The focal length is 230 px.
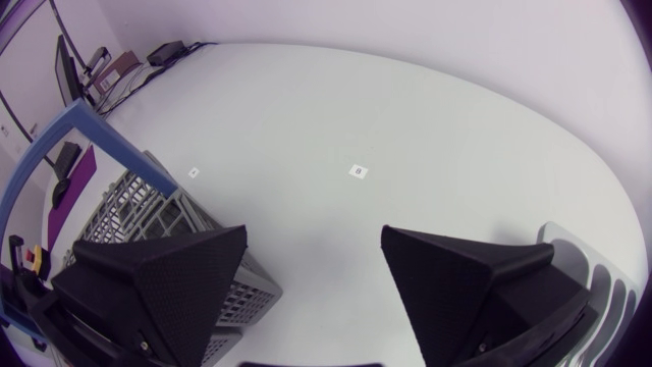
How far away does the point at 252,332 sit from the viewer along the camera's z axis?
17.5cm

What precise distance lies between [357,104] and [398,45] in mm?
177

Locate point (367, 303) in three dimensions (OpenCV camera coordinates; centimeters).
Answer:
(4.4, 11.5, 17.7)

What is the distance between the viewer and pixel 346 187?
25.1 cm

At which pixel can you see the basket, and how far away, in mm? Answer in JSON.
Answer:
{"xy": [153, 208], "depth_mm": 129}

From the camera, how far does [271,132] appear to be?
32.6cm

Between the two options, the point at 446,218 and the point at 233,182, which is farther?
the point at 233,182

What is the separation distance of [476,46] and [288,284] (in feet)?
1.436

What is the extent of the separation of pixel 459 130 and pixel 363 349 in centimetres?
27.9

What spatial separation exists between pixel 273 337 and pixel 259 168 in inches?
7.87

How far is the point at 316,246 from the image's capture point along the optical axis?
0.219 m

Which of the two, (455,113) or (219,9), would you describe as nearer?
(455,113)

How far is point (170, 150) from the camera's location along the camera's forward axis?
35.8 cm

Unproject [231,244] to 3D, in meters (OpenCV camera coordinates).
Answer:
(-0.034, 0.029, 0.085)

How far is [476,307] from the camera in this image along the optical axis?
0.039 metres

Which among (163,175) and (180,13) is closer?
(163,175)

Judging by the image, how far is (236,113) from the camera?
1.222ft

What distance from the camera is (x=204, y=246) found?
65 millimetres
